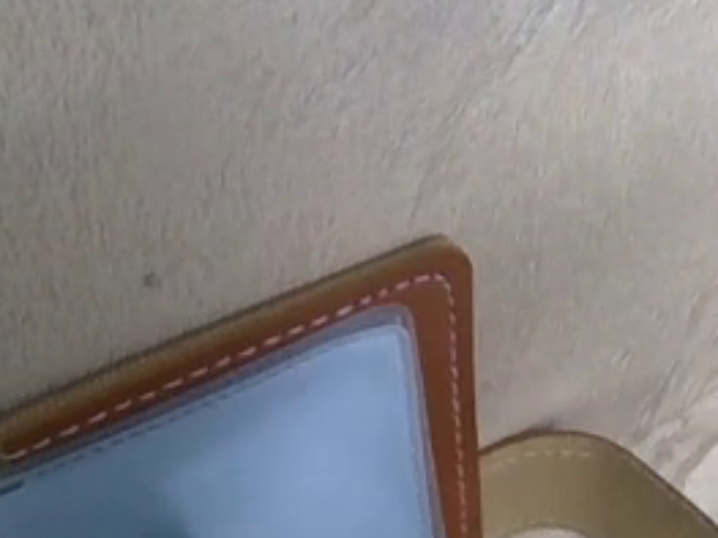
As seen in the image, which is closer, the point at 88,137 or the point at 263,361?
the point at 88,137

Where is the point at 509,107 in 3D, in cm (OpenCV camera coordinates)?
(1.7, -1.8, 13.6)

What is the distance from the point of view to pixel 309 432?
13.9 centimetres

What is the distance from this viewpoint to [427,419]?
148 mm

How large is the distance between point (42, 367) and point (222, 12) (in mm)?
41

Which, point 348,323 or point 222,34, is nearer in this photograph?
point 222,34

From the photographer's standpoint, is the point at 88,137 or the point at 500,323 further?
the point at 500,323

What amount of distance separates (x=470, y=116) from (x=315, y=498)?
0.050 metres

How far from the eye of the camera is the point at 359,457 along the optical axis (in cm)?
14.4

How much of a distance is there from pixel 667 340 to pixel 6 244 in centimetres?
10.3

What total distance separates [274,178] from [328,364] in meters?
0.024

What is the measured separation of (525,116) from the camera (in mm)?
137

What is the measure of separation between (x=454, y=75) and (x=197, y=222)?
32 millimetres

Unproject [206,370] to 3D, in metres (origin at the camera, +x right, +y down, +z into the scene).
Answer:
(-0.017, 0.011, 0.131)

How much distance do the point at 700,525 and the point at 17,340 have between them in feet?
0.307

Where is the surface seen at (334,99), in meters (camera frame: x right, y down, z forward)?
(-0.002, -0.017, 0.123)

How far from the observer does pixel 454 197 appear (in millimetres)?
139

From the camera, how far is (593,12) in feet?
0.440

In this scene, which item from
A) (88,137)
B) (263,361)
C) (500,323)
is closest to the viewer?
(88,137)

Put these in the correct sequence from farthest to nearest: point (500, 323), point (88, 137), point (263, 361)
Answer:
1. point (500, 323)
2. point (263, 361)
3. point (88, 137)

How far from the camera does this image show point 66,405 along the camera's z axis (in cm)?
12.5

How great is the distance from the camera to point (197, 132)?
117mm

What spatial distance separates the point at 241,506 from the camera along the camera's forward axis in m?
0.141
